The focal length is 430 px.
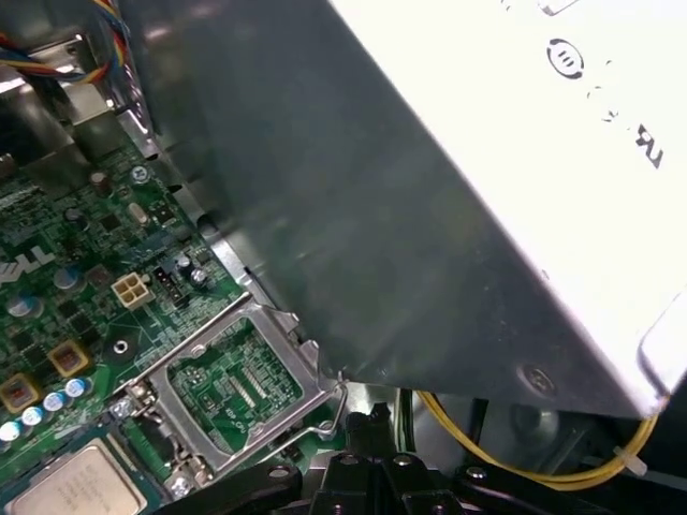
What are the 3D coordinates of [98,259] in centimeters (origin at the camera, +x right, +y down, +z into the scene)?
(-9.6, -0.2, 16.6)

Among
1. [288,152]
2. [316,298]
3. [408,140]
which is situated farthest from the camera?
[316,298]

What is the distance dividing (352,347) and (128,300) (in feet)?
0.29

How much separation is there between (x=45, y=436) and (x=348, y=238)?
13.7cm

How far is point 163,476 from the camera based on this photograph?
0.503ft

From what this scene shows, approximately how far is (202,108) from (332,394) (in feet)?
0.41

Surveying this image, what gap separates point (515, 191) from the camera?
51 millimetres

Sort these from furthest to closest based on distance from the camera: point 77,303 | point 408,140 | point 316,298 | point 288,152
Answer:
point 77,303 > point 316,298 > point 288,152 > point 408,140

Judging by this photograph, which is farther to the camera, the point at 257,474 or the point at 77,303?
the point at 77,303

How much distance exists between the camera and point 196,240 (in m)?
0.18

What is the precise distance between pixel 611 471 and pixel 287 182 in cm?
14.0

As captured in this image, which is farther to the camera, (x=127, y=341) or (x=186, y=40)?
(x=127, y=341)

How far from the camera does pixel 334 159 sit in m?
0.07

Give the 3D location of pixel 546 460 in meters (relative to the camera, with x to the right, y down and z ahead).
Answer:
(0.103, 0.099, 0.211)

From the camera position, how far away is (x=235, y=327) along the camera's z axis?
0.17 metres

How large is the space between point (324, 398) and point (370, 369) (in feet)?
0.19

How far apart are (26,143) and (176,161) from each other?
2.02 inches

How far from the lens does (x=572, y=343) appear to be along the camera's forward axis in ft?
0.17

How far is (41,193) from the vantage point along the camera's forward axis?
16.6cm

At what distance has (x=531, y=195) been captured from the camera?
52mm

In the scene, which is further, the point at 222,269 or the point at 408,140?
the point at 222,269

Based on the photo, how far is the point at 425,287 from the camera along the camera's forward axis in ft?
0.24

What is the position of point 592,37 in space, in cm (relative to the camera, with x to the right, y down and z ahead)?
(3.7, -3.3, 6.2)
